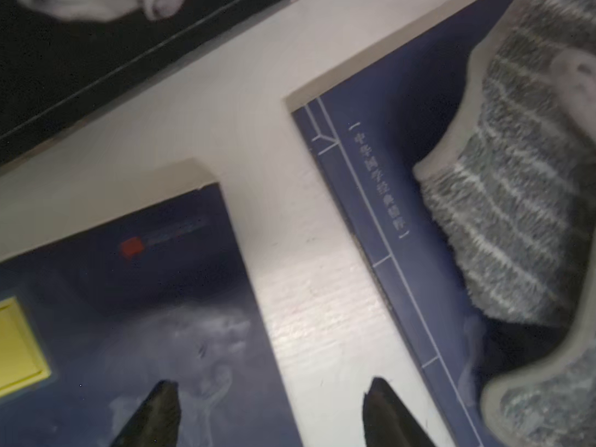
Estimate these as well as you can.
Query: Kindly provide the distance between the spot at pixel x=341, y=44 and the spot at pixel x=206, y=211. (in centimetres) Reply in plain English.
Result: Going straight from the spot at pixel x=341, y=44 to the spot at pixel x=206, y=211 covers 7.9 cm.
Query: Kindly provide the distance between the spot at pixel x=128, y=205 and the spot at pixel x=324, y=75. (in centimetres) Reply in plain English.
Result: Going straight from the spot at pixel x=128, y=205 to the spot at pixel x=324, y=75 covers 8.8 cm.
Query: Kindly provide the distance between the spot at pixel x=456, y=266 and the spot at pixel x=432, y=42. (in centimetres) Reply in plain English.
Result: Going straight from the spot at pixel x=456, y=266 to the spot at pixel x=432, y=42 covers 8.8 cm.
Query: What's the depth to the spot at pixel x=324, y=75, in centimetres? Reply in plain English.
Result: Looking through the camera, the spot at pixel x=324, y=75 is about 13.8 cm away.
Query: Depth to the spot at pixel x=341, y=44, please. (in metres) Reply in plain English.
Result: The estimated depth of the spot at pixel x=341, y=44 from the camera is 0.137 m.
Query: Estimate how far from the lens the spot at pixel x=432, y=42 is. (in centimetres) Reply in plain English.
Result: From where the picture was taken, the spot at pixel x=432, y=42 is about 14.3 cm away.
